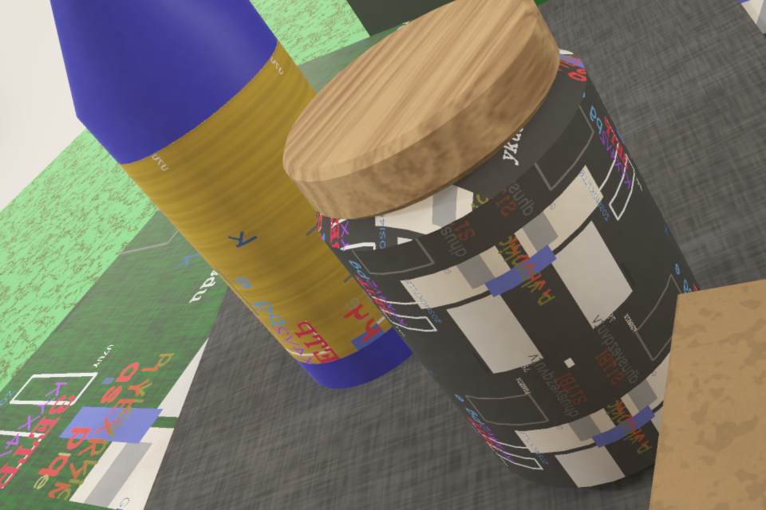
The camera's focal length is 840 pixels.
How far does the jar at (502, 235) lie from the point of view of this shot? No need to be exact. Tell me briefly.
Roughly 17 cm from the viewpoint.
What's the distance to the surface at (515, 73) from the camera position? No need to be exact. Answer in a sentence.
I'd say 17 cm.
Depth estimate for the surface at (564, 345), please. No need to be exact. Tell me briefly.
Maybe 19 cm.
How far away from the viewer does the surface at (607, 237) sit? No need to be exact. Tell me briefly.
About 18 cm.
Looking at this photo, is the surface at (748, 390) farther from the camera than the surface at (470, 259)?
Nope.
